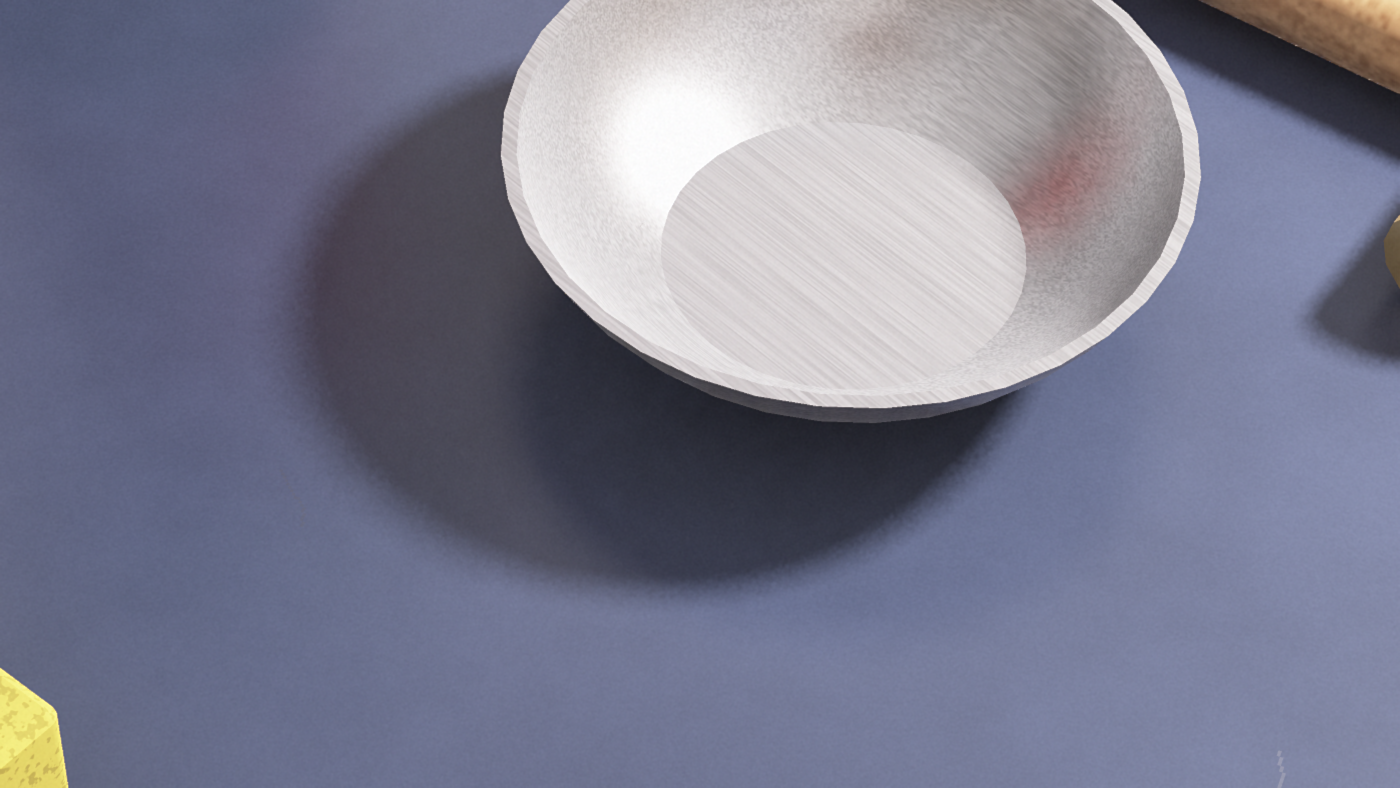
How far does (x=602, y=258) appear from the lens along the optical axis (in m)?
0.814

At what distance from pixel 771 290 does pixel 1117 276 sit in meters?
0.068

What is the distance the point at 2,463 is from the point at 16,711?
93mm

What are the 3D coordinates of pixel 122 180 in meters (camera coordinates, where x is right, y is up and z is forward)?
(-0.116, 0.043, 0.843)

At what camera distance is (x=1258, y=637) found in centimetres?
77.3

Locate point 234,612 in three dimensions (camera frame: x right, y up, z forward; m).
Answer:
(-0.086, -0.040, 0.771)

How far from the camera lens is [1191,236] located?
33.04 inches

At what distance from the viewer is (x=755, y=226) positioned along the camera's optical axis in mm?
833

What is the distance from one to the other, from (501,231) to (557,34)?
0.042m

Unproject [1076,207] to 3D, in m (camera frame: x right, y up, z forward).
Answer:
(0.074, 0.037, 0.828)

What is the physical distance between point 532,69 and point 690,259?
0.160 feet

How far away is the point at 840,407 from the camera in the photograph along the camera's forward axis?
763mm

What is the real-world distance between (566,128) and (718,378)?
82 mm

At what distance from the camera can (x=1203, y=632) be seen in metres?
0.773

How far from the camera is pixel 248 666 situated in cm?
76.3

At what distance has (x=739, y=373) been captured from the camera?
803 millimetres

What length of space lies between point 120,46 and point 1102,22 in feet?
0.666

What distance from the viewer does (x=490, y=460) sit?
0.797 meters
